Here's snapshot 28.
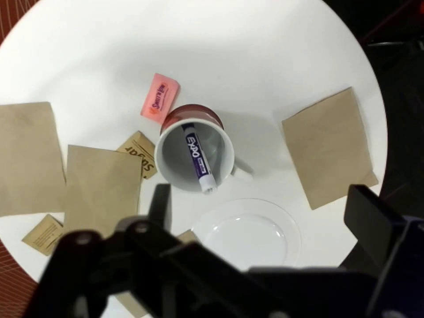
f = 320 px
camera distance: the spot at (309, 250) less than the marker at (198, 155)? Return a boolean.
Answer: False
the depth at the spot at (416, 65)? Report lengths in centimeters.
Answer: About 119.3 cm
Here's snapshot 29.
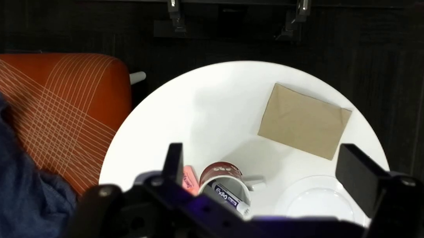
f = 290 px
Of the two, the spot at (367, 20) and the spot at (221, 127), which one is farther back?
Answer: The spot at (367, 20)
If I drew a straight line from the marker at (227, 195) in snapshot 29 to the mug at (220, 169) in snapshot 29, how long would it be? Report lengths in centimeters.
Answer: About 4.6 cm
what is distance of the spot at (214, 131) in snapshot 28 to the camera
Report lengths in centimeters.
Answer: About 44.8 cm
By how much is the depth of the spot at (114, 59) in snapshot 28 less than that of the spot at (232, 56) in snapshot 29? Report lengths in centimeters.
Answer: 91.3 cm
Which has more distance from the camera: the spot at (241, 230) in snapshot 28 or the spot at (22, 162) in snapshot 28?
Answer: The spot at (241, 230) in snapshot 28
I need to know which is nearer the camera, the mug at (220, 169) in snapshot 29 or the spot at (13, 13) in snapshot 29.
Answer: The mug at (220, 169) in snapshot 29
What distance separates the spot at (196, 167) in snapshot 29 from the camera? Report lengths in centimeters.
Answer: About 57.7 cm
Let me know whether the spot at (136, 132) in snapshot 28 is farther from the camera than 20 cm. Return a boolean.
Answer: True
